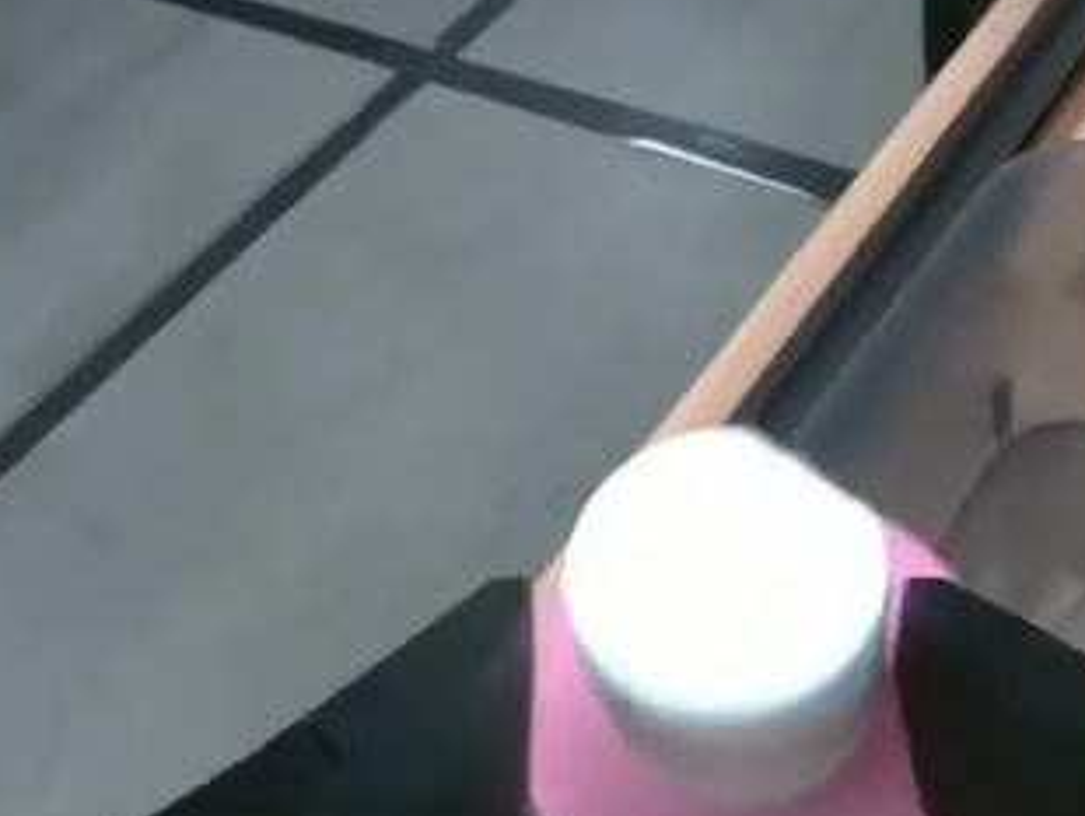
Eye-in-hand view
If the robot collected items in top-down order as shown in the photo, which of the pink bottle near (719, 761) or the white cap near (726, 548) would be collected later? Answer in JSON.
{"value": "the pink bottle"}
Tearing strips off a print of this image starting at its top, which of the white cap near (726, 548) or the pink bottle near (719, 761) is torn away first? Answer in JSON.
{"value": "the white cap"}
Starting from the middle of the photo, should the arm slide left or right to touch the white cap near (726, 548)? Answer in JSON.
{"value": "right"}
